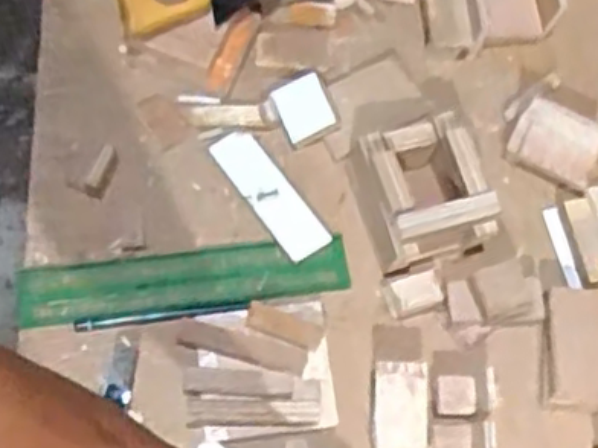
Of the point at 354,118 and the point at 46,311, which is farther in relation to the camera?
the point at 354,118

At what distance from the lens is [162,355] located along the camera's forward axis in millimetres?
661

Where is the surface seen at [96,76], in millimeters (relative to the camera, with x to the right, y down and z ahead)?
(-169, -123, 742)

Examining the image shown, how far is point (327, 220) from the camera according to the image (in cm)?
73.8

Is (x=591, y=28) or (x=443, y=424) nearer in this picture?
(x=443, y=424)

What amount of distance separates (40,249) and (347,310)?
24.6 cm

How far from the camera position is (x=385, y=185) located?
668 mm

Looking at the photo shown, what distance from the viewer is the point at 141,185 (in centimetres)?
71.3

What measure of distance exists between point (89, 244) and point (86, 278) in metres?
0.028

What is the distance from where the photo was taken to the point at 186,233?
2.306 ft

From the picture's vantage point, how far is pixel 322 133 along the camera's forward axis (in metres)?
0.731

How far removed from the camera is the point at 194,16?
717mm

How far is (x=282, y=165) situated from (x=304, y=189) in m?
0.027

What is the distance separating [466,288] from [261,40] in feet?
0.876

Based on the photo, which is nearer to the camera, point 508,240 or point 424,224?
point 424,224

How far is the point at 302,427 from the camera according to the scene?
0.650 m

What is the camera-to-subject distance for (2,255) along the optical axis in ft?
4.962

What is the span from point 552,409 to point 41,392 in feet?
1.364

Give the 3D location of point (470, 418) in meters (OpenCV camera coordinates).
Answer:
(0.126, 0.143, 0.659)

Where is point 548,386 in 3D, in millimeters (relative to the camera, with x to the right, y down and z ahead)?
(189, 123, 685)

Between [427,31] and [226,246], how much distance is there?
0.254m
